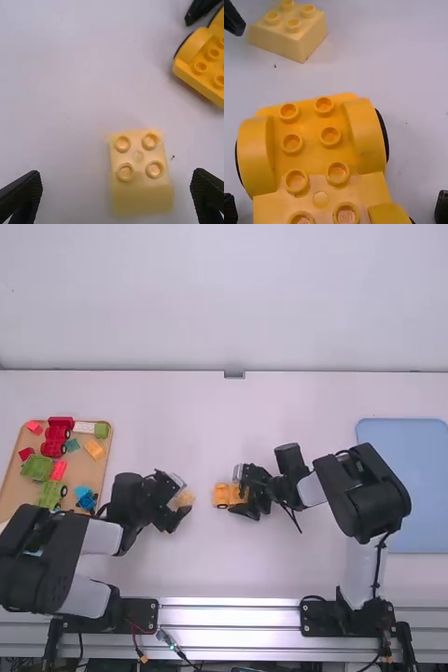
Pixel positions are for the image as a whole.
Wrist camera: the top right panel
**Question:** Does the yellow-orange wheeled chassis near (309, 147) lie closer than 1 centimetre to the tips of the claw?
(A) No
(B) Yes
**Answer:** A

